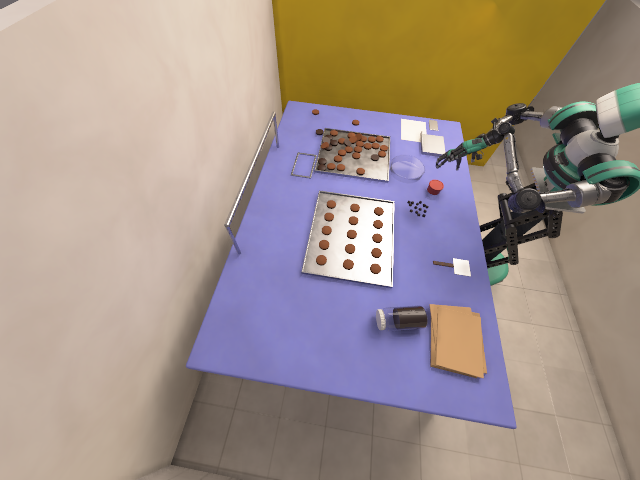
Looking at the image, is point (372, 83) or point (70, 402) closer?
point (70, 402)

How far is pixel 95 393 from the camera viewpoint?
951 millimetres

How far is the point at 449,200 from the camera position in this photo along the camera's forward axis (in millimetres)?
1753

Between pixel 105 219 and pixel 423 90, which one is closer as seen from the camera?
pixel 105 219

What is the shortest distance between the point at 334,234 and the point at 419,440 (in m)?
1.406

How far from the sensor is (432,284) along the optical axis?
4.719 ft

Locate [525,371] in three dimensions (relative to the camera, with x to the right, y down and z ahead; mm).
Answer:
(1469, 940, 1912)

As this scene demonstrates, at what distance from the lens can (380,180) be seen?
5.929 ft

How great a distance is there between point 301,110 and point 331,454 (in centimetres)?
245.8

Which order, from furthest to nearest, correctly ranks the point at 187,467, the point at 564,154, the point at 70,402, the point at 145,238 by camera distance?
the point at 187,467, the point at 564,154, the point at 145,238, the point at 70,402

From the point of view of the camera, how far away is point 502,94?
7.699 feet

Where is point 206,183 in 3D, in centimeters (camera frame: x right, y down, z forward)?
(-63.4, -31.6, 149.5)

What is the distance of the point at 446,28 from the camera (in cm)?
202.2

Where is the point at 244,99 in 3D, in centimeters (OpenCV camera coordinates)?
(-51.6, -96.1, 182.8)

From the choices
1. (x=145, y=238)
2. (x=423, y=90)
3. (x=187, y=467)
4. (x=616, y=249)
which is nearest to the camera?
(x=145, y=238)

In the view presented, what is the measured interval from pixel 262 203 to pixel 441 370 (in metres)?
1.320

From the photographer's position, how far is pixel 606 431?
68.50 inches

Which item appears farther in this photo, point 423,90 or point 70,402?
point 423,90

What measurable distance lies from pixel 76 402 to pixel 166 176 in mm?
863

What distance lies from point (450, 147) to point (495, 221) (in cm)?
64.8

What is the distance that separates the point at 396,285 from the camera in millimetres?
1429

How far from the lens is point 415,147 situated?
201.6cm

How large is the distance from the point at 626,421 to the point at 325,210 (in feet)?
7.581
